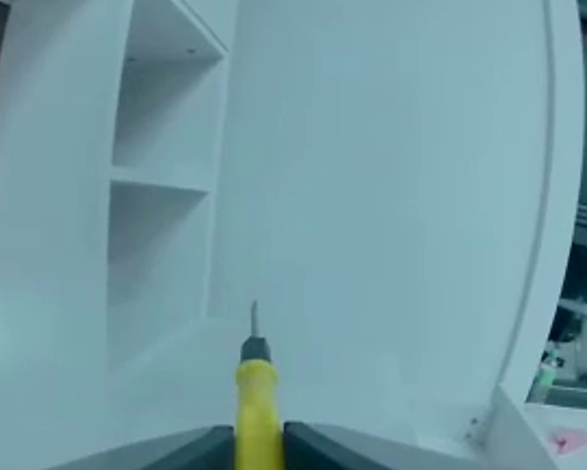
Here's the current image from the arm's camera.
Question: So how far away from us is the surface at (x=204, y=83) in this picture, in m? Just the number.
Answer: 0.542

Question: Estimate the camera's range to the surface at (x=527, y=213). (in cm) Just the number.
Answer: 75.3

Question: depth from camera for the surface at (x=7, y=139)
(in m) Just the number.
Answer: 0.316

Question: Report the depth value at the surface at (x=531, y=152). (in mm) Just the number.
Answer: 741

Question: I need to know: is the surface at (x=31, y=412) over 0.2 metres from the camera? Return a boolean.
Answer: True

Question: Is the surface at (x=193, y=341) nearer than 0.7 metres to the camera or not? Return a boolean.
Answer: True

